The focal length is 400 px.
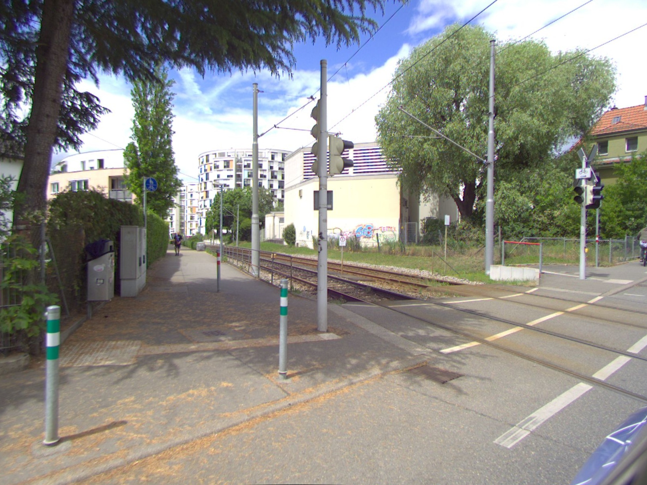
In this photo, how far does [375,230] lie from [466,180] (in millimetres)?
9262

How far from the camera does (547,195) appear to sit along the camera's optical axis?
2740 centimetres

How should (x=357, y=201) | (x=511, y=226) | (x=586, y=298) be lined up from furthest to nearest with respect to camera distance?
1. (x=357, y=201)
2. (x=511, y=226)
3. (x=586, y=298)

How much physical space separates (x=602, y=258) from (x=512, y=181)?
12.2 m

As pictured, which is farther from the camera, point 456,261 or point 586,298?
point 456,261

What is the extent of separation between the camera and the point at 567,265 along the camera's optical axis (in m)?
16.6

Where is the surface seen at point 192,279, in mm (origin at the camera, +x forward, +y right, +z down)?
(11225, -3731, 1005)

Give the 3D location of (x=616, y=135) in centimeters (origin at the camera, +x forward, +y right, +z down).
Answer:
(3593, 2492, -880)

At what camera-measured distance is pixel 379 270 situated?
64.5ft

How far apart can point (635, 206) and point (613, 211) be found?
1.00m

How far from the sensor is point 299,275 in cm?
1757

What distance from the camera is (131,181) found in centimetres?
3818

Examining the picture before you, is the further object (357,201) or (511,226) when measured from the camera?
(357,201)

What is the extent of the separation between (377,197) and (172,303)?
3336 cm

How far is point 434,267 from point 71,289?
15233 millimetres

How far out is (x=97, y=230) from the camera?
6631 mm

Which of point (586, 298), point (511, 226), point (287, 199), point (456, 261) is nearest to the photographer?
point (586, 298)

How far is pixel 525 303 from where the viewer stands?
366 inches

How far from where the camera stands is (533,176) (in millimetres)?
28880

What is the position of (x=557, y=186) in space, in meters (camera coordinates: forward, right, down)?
(27.32, 15.23, -3.55)

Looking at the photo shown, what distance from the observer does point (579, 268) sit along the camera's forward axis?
1595 cm

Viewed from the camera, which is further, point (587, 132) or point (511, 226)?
point (587, 132)

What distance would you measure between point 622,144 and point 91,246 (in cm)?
4222
